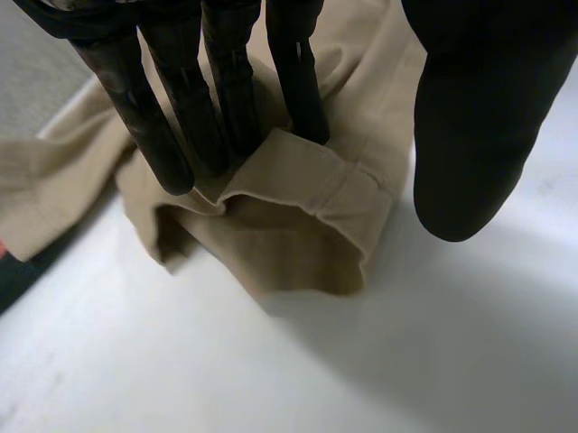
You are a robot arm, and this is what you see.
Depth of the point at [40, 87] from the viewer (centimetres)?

Roughly 62.2cm.

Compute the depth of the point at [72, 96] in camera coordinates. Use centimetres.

Depth: 65.4cm.

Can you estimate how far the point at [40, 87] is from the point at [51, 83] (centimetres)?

The distance is about 2.0cm.

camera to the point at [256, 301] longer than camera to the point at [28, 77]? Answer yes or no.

no

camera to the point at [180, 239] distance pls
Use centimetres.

It's roughly 21.0cm from the lens.

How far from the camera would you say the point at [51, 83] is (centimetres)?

I'd estimate 63.1cm.

